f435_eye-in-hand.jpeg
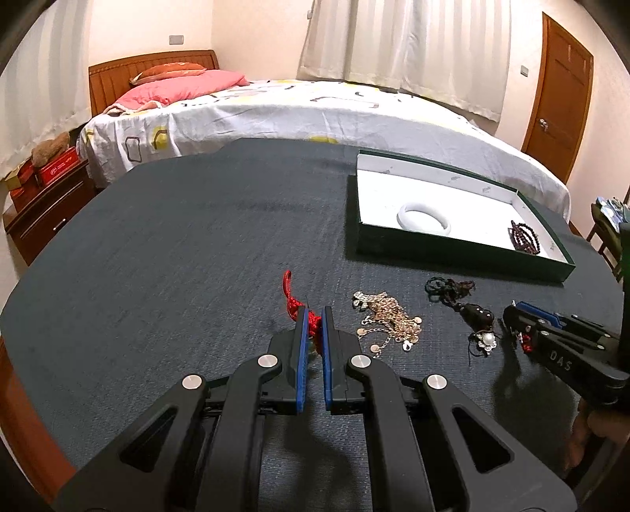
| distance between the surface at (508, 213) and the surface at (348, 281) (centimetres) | 34.9 |
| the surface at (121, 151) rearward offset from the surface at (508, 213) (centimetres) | 33.2 |
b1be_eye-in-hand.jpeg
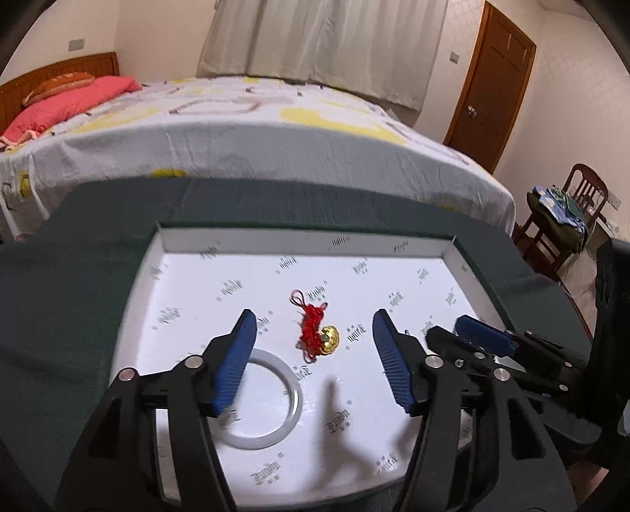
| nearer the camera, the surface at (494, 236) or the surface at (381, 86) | surface at (494, 236) |
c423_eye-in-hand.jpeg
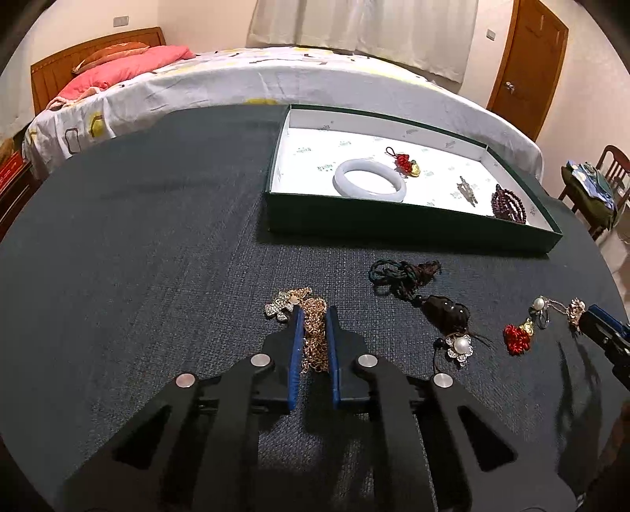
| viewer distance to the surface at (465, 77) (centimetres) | 130.6 |
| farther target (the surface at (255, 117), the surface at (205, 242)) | surface at (255, 117) |
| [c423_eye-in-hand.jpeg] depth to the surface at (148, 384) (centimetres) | 9.2 |
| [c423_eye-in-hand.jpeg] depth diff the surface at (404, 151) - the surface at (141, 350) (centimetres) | 18.4 |
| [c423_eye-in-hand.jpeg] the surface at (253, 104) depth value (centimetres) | 43.9 |
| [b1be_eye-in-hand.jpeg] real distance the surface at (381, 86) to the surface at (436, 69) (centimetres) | 55.1 |
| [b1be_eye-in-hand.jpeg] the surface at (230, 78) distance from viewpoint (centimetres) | 118.0 |
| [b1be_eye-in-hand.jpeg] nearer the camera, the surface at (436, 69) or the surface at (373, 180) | surface at (373, 180) |
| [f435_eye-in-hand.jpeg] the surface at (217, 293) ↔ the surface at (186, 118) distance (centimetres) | 69.2 |
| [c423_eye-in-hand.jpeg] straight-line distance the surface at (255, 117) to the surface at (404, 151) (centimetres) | 23.0 |
